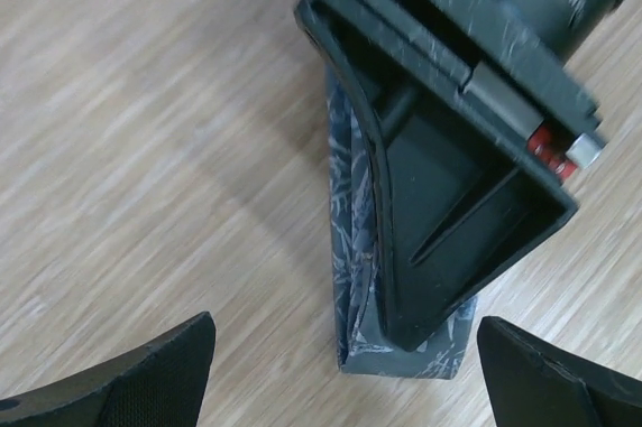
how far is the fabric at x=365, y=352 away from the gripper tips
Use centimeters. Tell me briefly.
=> I'd put it at 2.8 centimeters.
